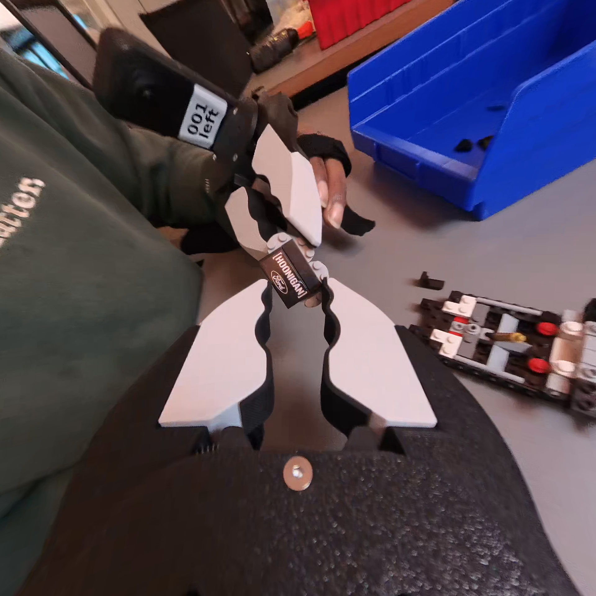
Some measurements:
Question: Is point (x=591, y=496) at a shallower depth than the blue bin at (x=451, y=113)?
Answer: yes

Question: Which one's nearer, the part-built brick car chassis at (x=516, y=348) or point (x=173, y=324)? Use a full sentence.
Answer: The part-built brick car chassis at (x=516, y=348) and point (x=173, y=324) differ in depth, and the closer of them is the part-built brick car chassis at (x=516, y=348).

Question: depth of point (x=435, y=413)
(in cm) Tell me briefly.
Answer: The distance from the camera to point (x=435, y=413) is 6.4 centimeters.

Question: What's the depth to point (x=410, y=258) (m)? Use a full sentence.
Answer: Seen from the camera, point (x=410, y=258) lies at a depth of 0.226 meters.

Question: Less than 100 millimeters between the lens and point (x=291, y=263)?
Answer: no

